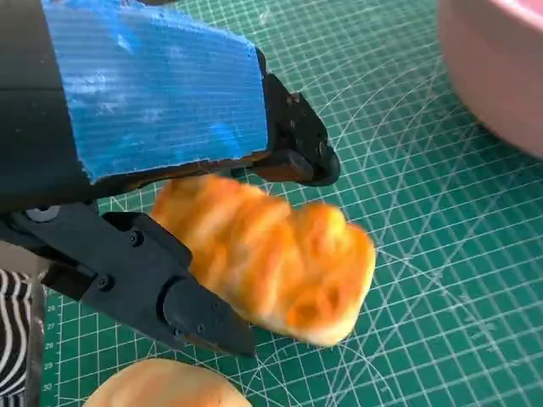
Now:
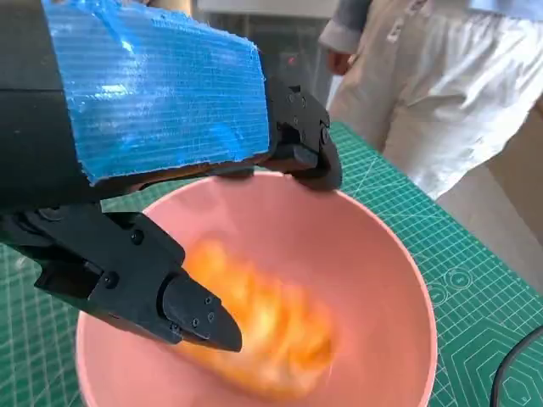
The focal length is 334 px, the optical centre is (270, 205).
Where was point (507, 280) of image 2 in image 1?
out of view
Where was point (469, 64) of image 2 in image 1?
out of view
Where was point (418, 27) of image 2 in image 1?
out of view
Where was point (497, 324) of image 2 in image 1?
out of view
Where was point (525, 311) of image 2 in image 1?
out of view
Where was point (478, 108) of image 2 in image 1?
out of view
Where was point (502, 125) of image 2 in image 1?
out of view
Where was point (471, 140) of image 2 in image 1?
out of view
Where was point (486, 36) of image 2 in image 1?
out of view
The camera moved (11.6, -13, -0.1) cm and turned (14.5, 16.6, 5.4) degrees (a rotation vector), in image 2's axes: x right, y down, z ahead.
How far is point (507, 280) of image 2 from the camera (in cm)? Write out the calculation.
Same point in image 1: out of view, so can't triangulate
Depth ~ 31.7 cm
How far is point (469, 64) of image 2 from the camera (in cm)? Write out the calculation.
Same point in image 1: out of view, so can't triangulate
Depth ~ 47.4 cm
